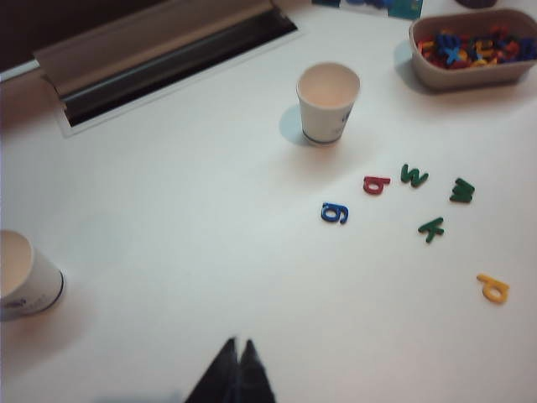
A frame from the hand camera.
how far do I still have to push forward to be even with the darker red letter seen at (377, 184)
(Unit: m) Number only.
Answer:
0.363
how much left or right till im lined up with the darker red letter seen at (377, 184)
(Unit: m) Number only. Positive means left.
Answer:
-0.132
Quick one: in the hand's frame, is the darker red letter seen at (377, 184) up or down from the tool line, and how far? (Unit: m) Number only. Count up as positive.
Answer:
-0.131
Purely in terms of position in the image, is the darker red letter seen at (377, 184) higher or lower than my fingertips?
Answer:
higher
